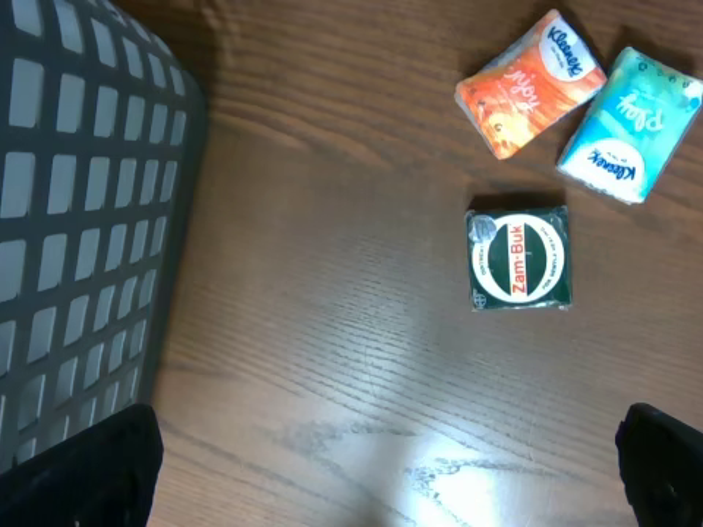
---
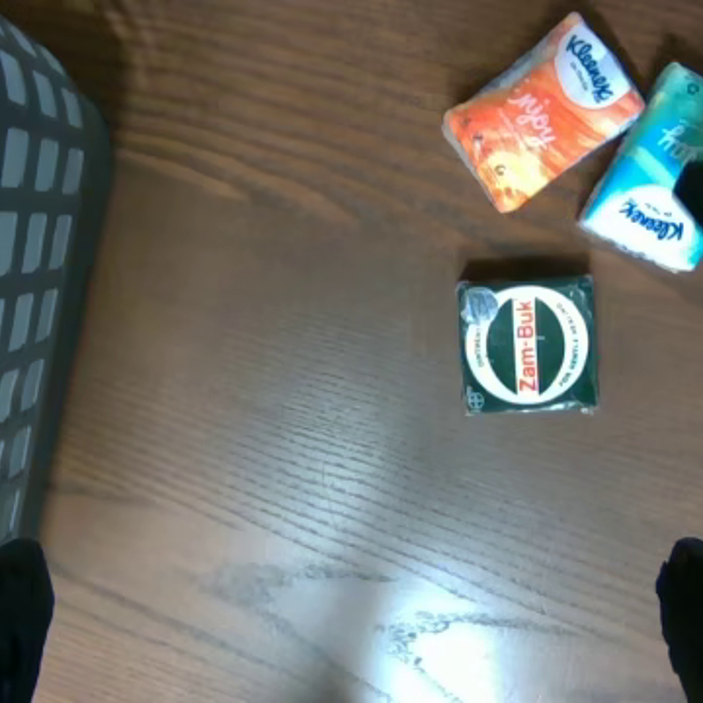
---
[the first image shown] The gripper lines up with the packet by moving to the right.
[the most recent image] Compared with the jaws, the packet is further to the right in the image.
